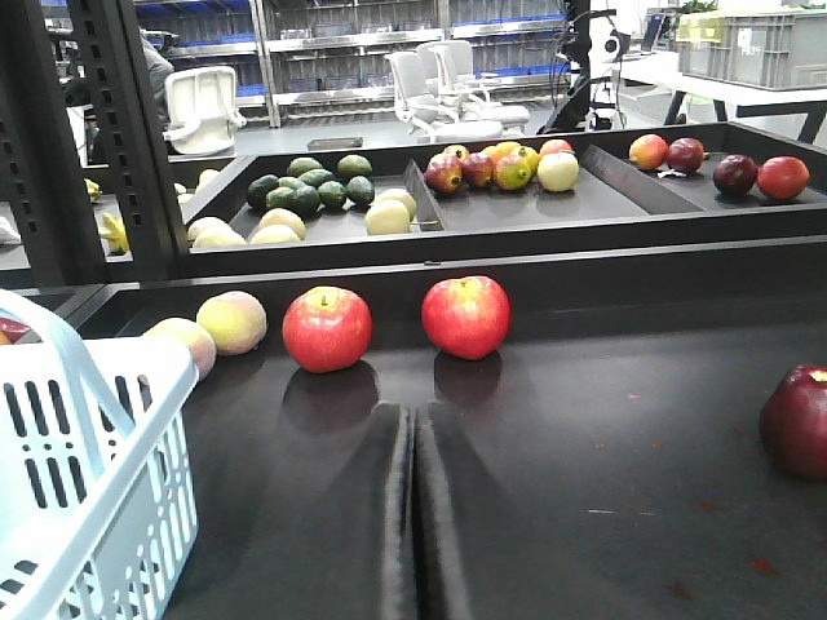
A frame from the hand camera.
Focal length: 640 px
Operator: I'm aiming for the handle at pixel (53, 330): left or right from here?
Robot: left
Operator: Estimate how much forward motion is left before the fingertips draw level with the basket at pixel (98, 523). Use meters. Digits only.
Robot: 0.144
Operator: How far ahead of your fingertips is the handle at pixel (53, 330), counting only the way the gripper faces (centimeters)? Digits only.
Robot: 17.5
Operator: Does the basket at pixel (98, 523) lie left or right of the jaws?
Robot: left
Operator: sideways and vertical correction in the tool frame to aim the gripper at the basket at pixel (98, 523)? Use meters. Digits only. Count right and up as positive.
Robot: [-0.146, -0.140]
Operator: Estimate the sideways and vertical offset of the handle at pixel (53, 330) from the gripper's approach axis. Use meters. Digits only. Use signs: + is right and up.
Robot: [-0.165, -0.054]
